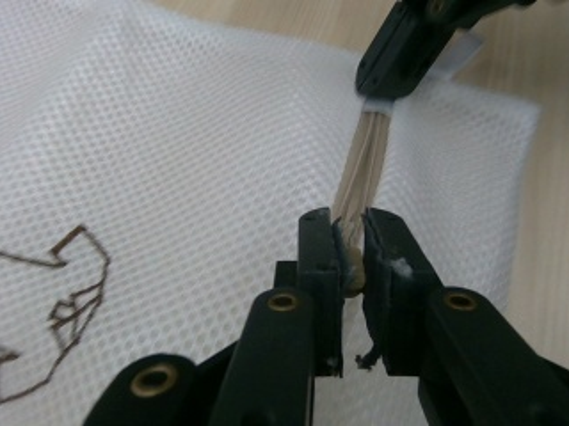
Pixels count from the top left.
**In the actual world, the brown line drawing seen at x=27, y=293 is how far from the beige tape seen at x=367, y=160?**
Roughly 14.3 centimetres.

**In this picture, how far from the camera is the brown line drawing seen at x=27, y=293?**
Looks like 15.3 centimetres.

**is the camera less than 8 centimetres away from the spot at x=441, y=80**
No

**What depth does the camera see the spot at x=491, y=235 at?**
14.9 centimetres from the camera.

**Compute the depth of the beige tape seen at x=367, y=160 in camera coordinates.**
About 16.5 centimetres from the camera.

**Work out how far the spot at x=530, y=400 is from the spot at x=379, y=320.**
roughly 3.7 centimetres

